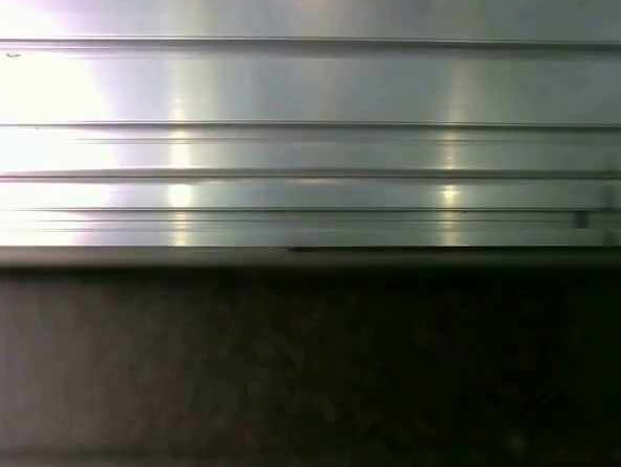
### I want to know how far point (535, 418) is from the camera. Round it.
about 0.14m

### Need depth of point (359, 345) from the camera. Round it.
about 0.14m

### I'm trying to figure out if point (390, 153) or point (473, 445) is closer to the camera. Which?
point (473, 445)

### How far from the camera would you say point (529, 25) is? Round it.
about 0.19m

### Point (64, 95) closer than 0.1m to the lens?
no

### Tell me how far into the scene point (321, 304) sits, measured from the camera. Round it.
about 0.14m

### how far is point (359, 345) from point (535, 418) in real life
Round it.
about 0.07m

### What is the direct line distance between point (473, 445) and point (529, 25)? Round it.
about 0.18m

